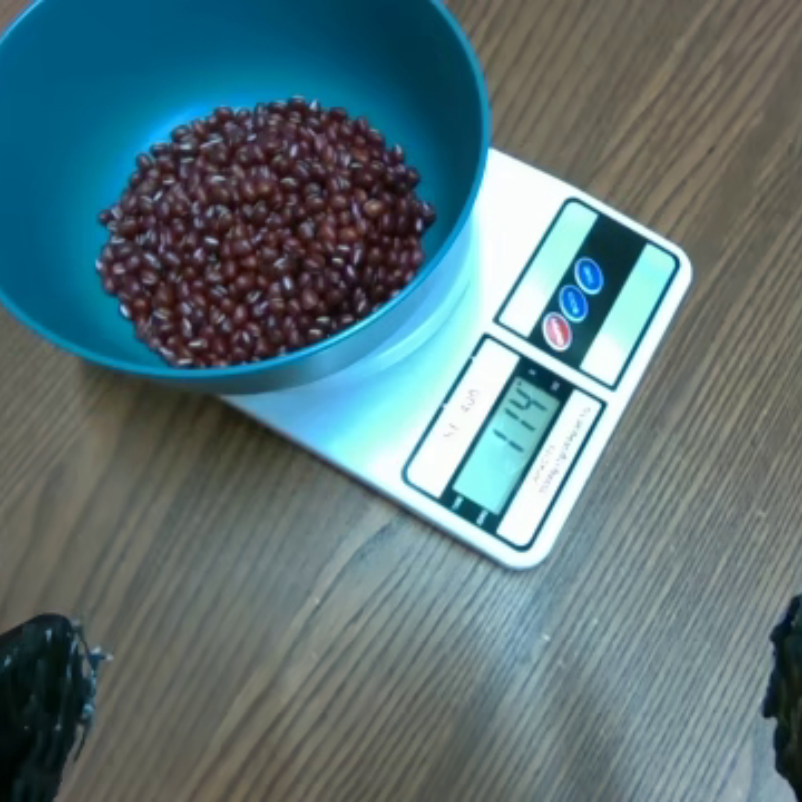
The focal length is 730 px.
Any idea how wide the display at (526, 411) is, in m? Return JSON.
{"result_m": 0.021}
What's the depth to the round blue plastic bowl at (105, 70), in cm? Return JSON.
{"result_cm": 26.5}
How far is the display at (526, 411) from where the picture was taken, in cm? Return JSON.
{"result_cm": 28.0}
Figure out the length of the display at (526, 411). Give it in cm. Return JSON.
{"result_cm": 5.0}
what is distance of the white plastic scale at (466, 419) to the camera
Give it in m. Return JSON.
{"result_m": 0.277}
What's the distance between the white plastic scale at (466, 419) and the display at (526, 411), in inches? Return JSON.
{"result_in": 0.9}
